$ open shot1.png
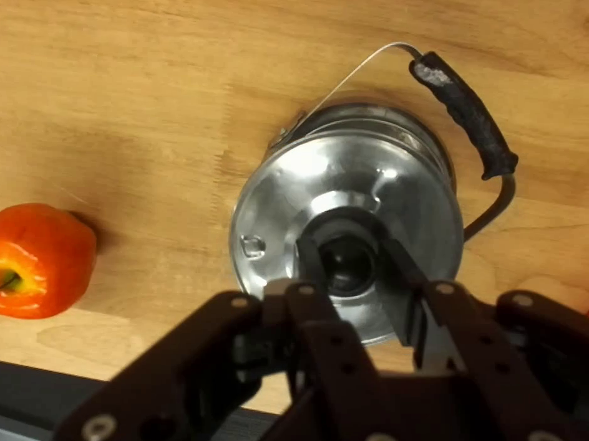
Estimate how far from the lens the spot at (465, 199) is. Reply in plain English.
Roughly 31.7cm from the viewpoint.
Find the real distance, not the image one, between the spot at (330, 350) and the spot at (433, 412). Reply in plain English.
They're about 2.2cm apart.
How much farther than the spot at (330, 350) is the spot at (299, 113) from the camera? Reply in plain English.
It's 20.8cm deeper.
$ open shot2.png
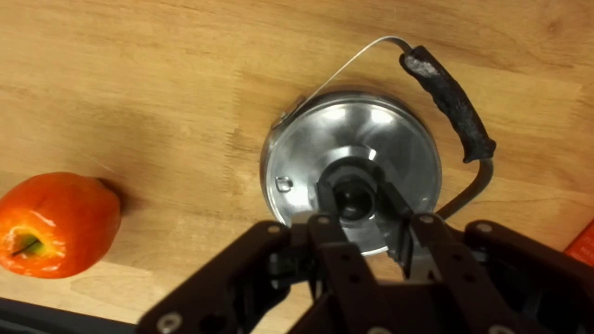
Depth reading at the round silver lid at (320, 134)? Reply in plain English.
The round silver lid at (320, 134) sits about 18.6cm away.
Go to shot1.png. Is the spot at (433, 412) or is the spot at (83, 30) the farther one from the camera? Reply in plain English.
Farther: the spot at (83, 30)
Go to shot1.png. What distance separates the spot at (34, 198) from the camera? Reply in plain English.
Around 33.9cm.
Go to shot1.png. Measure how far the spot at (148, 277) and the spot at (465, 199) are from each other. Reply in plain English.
I'd say 24.2cm.
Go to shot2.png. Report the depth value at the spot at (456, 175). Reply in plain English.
Maybe 26.8cm.
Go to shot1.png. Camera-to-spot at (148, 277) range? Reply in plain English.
I'd estimate 35.7cm.
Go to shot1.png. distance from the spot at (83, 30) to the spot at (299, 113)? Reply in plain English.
Approximately 15.1cm.
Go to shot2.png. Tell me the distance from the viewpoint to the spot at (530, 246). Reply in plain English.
11.1cm or so.
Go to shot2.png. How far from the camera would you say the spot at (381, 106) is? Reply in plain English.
About 18.1cm.
